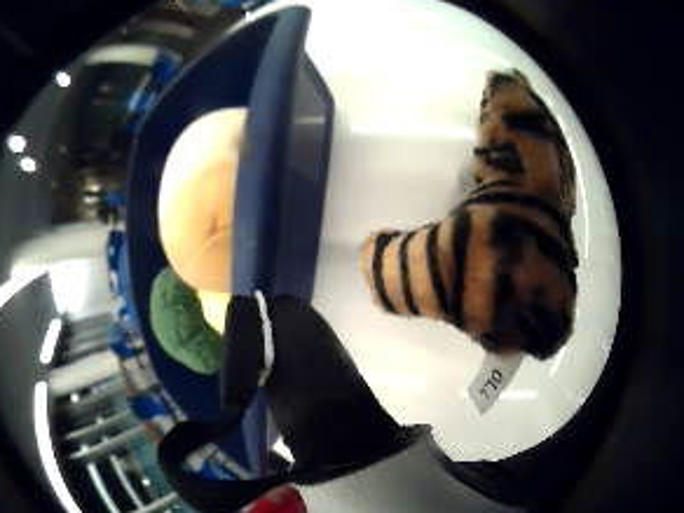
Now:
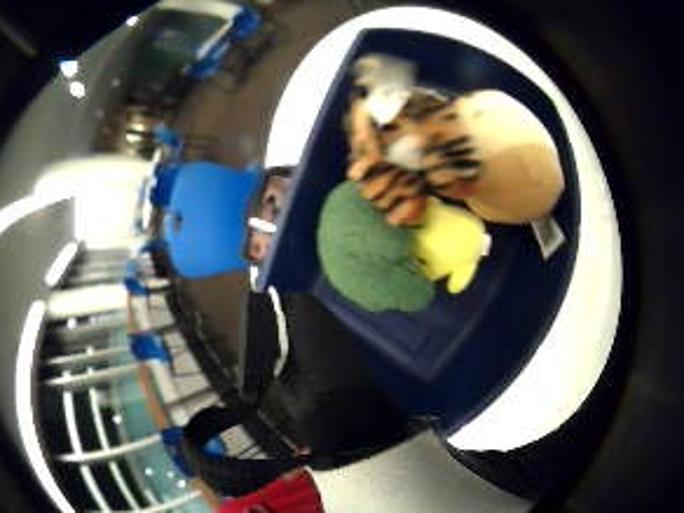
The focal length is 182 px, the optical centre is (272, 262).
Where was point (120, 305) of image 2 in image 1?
[114, 371]
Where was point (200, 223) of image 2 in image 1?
hidden
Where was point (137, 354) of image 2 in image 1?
[140, 415]
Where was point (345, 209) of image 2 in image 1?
[157, 301]
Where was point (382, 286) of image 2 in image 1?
[190, 352]
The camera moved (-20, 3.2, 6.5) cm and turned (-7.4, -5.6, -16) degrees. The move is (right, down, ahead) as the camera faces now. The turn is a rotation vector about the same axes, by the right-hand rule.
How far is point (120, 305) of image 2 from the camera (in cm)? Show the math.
Match in image 1: (114, 371)
Lens distortion: too large to triangulate
Estimated depth: about 263.0 cm
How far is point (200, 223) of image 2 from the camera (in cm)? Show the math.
Match in image 1: hidden, so can't triangulate
Estimated depth: about 63.5 cm
